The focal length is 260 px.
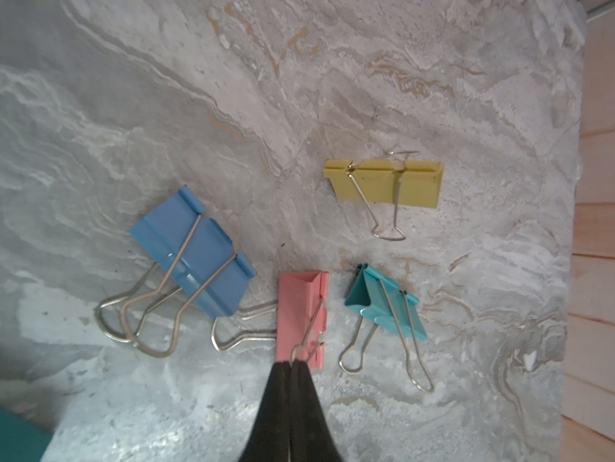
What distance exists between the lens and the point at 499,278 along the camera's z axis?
0.773ft

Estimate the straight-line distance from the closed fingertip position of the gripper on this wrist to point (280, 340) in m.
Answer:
0.040

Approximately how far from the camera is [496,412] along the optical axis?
24.5 centimetres

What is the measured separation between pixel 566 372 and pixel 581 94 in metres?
0.293

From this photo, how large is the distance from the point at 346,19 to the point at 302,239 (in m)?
0.121

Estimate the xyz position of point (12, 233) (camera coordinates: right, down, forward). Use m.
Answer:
(-0.110, 0.001, 0.089)

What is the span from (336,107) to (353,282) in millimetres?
98

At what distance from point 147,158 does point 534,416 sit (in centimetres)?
39.8

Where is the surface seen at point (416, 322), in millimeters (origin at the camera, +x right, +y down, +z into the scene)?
(67, 53, 165)

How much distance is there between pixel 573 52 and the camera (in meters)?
0.273

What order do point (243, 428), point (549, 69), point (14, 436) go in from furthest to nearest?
point (549, 69)
point (243, 428)
point (14, 436)

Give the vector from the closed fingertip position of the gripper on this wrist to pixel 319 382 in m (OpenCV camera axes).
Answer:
(0.012, 0.035, 0.060)

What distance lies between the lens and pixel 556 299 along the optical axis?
285mm

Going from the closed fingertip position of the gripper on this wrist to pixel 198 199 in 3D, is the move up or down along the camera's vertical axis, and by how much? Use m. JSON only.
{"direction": "up", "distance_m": 0.063}

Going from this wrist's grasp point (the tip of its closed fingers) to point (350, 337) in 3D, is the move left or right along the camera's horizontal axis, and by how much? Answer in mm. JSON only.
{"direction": "right", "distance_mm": 32}

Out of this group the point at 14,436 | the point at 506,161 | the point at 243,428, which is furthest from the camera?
the point at 506,161

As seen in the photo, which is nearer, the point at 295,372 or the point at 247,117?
the point at 295,372

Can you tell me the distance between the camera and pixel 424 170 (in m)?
0.114

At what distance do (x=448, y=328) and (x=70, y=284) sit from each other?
0.779ft

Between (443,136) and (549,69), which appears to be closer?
(443,136)

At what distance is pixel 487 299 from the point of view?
9.06 inches

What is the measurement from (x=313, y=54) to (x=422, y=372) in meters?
0.212

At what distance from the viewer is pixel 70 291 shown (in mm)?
98

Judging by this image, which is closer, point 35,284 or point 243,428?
point 35,284

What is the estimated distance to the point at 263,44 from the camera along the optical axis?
0.128 metres

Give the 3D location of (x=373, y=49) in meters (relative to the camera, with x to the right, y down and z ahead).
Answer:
(0.040, -0.104, 0.160)

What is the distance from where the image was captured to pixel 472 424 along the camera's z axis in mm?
230
